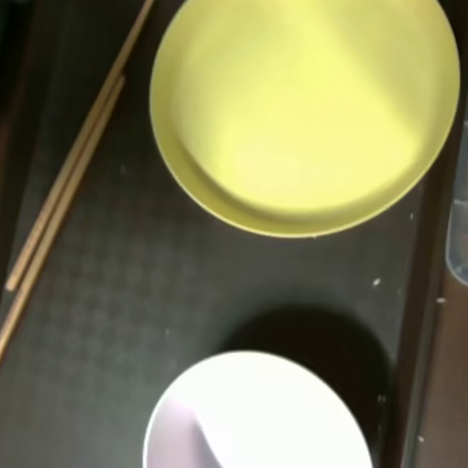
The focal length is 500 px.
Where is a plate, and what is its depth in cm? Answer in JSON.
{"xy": [304, 83], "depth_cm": 31.6}
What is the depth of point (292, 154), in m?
0.312
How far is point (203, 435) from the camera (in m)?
0.298
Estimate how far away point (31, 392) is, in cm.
34.5
